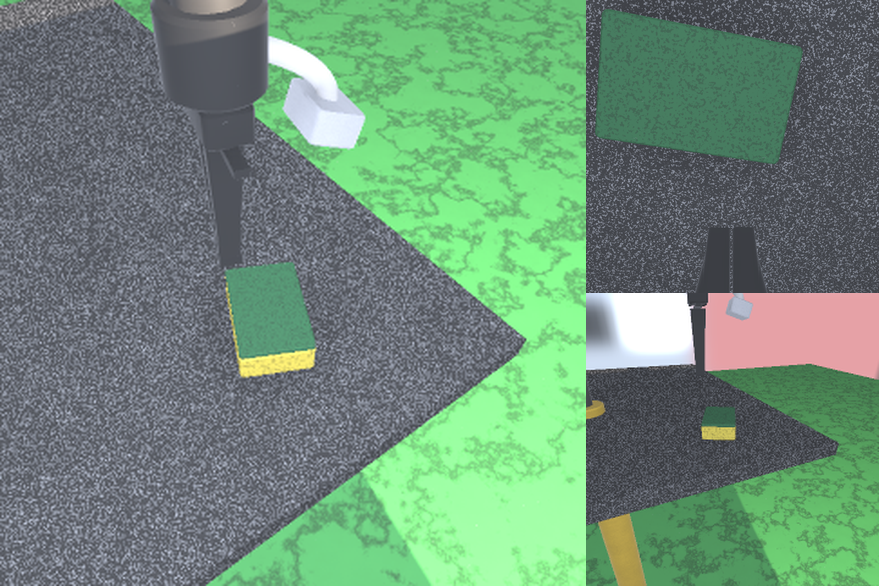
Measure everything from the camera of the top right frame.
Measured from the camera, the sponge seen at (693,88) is 18 cm away.
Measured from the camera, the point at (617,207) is 24 cm away.
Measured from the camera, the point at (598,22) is 20 cm away.
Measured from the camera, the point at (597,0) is 20 cm away.
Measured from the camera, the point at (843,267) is 26 cm away.
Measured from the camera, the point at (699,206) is 24 cm away.
